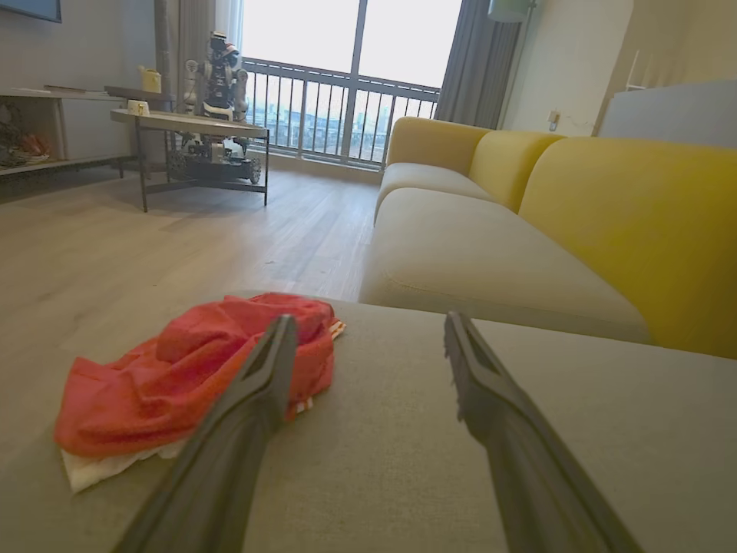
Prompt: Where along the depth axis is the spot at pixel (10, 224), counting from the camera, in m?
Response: About 1.552 meters

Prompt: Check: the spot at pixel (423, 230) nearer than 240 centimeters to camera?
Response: Yes

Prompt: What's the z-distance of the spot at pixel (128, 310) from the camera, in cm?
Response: About 110.5 centimeters

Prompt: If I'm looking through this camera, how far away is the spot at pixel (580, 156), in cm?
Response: About 127.0 centimeters

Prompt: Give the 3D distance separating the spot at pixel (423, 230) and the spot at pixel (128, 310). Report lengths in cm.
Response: About 89.5 centimeters

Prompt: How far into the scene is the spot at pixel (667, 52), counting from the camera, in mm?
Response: About 1601 millimeters

